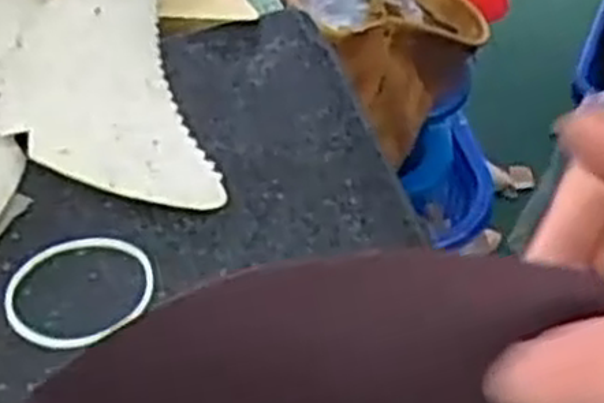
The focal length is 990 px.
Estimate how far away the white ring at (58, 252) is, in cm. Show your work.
Opposite edges: (3, 294), (154, 293)
True size ≈ 5.3 cm
Apparent size = √((154 − 3)² + (294 − 293)²) = 151 px
Distance from the camera = focal length × true size / apparent size = 990 × 5.3 / 151 = 34.7 cm
